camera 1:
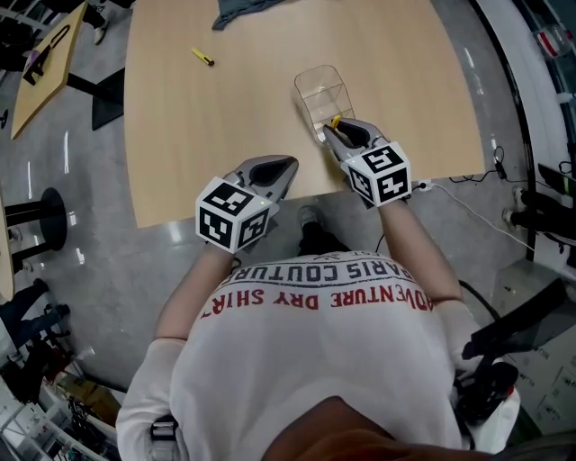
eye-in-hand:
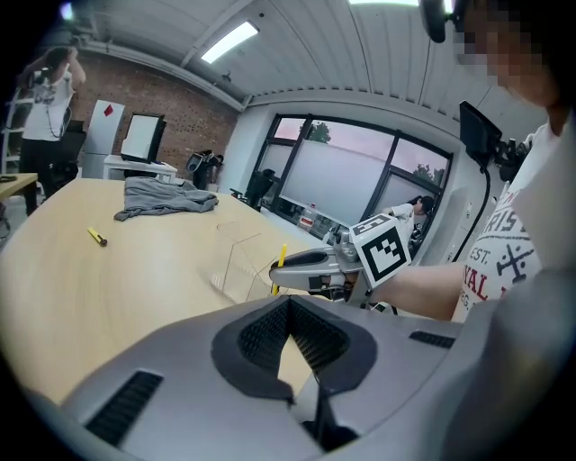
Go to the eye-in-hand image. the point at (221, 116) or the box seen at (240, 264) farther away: The point at (221, 116)
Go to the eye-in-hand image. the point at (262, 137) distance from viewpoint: 2.8 m
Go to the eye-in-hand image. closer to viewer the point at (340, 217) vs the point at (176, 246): The point at (176, 246)
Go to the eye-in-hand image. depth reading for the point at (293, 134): 2.6 m
